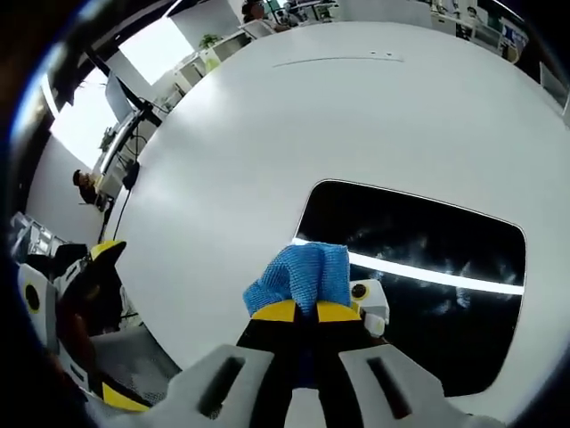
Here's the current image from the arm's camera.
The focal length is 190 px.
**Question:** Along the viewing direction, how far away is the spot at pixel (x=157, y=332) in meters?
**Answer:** 0.167

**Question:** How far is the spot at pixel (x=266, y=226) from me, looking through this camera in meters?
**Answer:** 0.175

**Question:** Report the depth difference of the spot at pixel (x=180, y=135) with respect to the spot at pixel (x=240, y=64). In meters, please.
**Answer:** -0.122

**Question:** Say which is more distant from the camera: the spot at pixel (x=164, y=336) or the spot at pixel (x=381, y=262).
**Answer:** spot at pixel (x=164, y=336)

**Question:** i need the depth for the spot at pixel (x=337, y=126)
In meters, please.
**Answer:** 0.199

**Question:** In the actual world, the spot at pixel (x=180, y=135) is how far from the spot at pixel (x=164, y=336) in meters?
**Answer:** 0.405

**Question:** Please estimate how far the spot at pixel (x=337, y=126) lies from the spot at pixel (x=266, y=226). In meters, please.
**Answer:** 0.140

